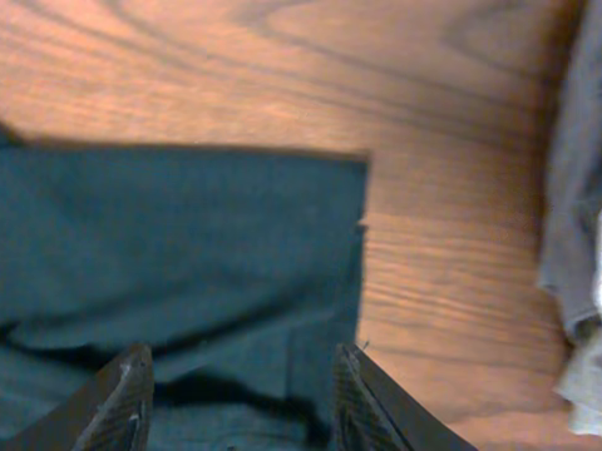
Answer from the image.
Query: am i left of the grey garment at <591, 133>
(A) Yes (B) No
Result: (A)
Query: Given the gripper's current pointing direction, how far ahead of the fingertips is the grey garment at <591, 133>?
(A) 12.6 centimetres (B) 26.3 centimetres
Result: (A)
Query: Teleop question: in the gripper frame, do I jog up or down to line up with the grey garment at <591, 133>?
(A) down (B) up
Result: (B)
